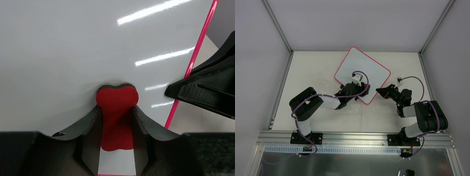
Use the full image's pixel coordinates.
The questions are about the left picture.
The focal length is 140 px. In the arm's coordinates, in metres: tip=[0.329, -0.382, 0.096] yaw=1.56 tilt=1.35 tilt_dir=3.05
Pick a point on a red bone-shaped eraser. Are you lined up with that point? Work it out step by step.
Red bone-shaped eraser: pixel (116, 110)
Where the gripper would land, going straight down: (116, 106)
Error right in the image ≈ -0.004 m
Error up in the image ≈ -0.007 m
Image right, in the arm's axes = (cos(yaw), sin(yaw)) = (cos(1.56), sin(1.56)) = (0.011, 1.000)
Image up, in the arm's axes = (-sin(yaw), cos(yaw)) = (-1.000, 0.011)
Move = error right × image right + error up × image up = -0.004 × (0.011, 1.000) + (-0.007) × (-1.000, 0.011) = (0.007, -0.004) m
Target = tip + move = (0.329, -0.382) + (0.007, -0.004) = (0.336, -0.386) m
Distance to move = √(0.007² + (-0.004)²) = 0.008 m
Lined up (within 0.02 m)? 0.008 < 0.02, so yes
